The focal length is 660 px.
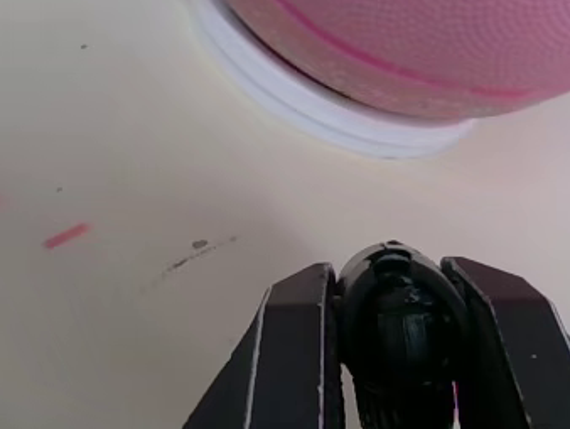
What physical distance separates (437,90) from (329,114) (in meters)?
0.05

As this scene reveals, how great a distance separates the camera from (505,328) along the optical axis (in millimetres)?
72

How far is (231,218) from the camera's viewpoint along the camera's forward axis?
20.0 centimetres

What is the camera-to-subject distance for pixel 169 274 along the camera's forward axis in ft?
0.57

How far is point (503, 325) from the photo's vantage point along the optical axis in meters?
0.07

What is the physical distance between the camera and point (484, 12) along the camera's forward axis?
0.16 metres

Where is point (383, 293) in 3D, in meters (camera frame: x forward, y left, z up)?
(0.084, -0.013, -0.010)

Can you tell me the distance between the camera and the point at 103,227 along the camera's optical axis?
177 millimetres

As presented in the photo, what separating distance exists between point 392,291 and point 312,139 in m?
0.16

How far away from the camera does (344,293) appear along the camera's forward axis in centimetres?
9.0

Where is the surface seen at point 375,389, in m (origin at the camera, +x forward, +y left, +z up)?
(0.082, -0.012, -0.022)

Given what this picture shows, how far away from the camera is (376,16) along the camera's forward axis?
0.17 meters

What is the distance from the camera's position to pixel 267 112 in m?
0.24

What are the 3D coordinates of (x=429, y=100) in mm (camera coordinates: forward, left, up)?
(198, -44, 34)
